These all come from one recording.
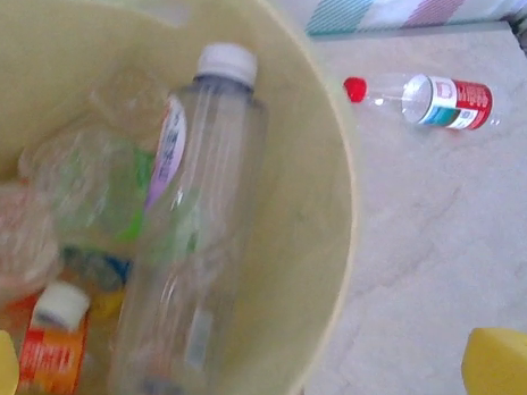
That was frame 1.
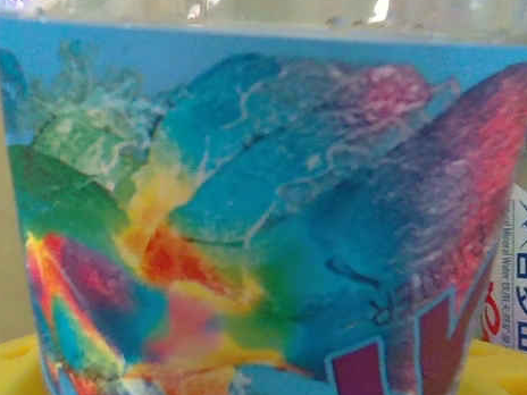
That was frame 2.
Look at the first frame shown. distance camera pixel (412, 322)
Roughly 518 mm
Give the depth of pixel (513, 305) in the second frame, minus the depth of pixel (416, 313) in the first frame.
-396 mm
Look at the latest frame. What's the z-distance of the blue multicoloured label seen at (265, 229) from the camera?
Roughly 53 mm
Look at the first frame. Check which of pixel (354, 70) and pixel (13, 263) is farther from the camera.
Pixel (354, 70)
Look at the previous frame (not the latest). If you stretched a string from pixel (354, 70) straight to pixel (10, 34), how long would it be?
Roughly 467 mm
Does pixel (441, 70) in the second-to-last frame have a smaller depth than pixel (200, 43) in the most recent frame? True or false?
False
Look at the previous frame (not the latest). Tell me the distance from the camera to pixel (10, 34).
Roughly 256 mm
